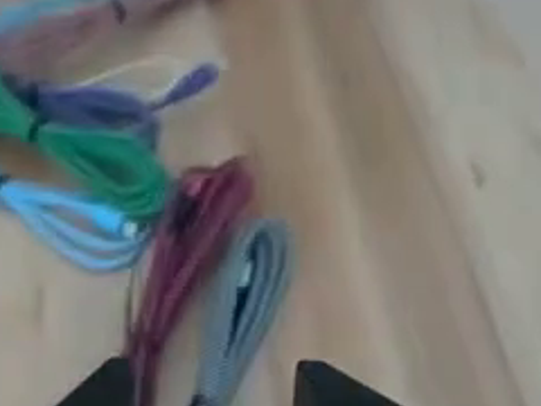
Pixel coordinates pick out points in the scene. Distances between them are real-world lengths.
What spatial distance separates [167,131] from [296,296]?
0.363 feet

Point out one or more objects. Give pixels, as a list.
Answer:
- grey braided cable (219, 382)
- dark red cable (183, 260)
- green cable (28, 118)

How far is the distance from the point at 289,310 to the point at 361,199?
5.8cm

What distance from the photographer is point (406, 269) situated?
0.284 metres

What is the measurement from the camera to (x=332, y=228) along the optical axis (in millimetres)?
300

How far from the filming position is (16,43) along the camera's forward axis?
0.367m

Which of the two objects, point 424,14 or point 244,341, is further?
point 424,14

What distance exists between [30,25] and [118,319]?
18.5cm

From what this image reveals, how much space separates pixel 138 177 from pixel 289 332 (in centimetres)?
9.3

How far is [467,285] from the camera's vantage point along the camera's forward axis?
27.7 cm

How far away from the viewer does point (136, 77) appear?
1.221 ft

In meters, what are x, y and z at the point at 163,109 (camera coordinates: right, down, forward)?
(-0.053, -0.045, 0.356)

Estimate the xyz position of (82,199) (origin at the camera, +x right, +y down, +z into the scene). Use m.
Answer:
(-0.083, -0.002, 0.315)

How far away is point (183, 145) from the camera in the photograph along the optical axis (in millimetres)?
339

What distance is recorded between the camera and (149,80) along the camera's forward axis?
0.370m

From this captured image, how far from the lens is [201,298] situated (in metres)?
0.285

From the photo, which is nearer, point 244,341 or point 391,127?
point 244,341

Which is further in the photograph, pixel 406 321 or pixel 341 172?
pixel 341 172
